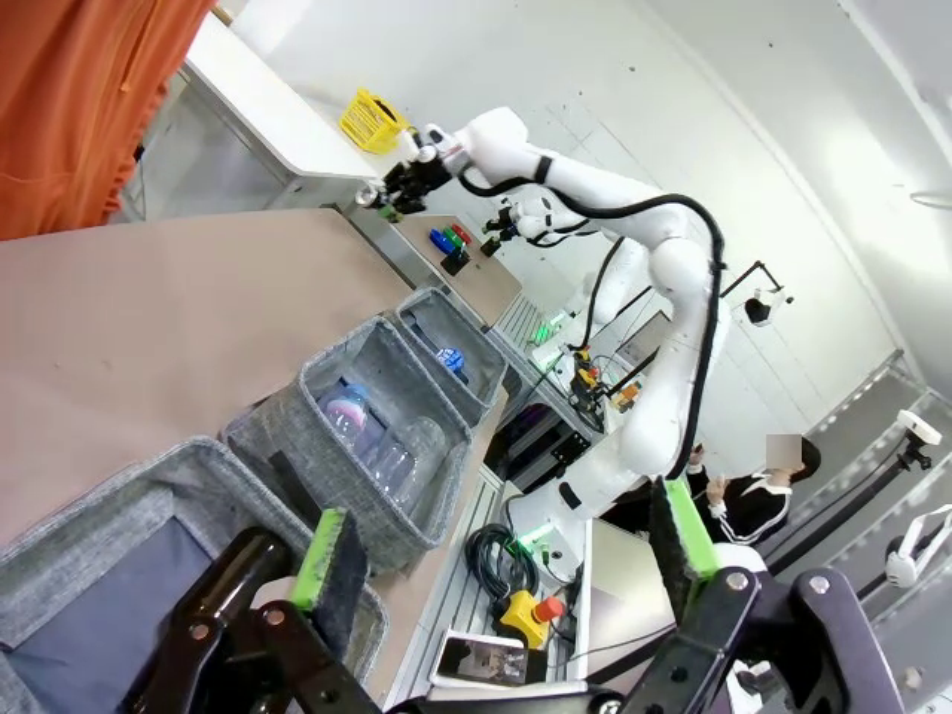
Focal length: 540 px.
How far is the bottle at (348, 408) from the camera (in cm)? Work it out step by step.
Physical size ~ 5.6 cm
Endpoints: (336, 394), (365, 426)
Size in pixels = sqrt((365 - 336)**2 + (426 - 394)**2) = 43 px
Distance from the camera = focal length * physical size / size in pixels = 540 * 5.6 / 43 = 70.3 cm
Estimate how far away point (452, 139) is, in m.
1.026
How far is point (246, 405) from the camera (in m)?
0.561
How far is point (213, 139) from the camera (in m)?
1.839
